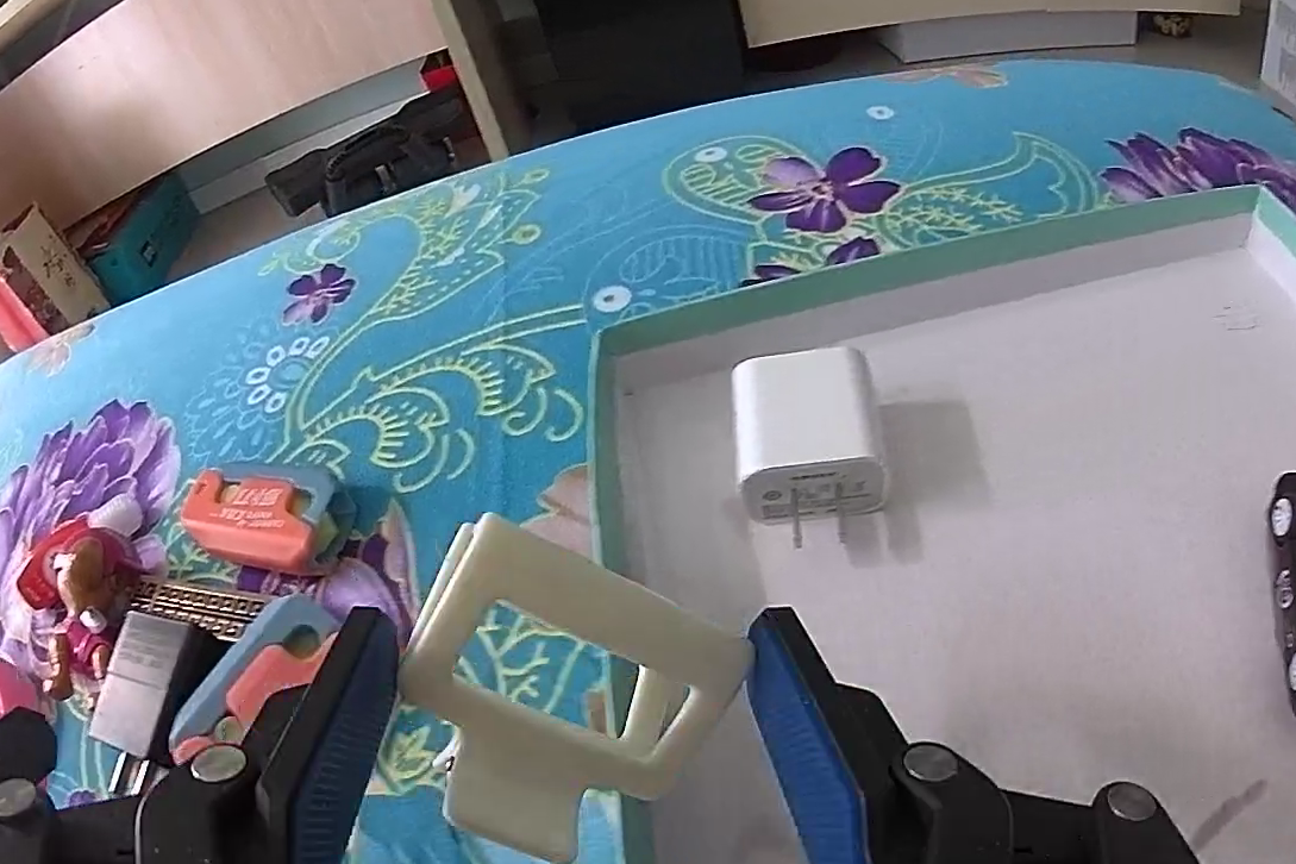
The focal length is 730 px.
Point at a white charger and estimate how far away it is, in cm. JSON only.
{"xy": [809, 457], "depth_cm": 18.4}
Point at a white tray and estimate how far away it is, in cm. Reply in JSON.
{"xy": [1101, 393], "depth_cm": 19.1}
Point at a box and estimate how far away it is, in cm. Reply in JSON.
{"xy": [136, 237], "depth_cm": 140.2}
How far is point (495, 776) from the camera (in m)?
0.116
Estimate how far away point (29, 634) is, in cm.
26.9
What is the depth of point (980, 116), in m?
0.294
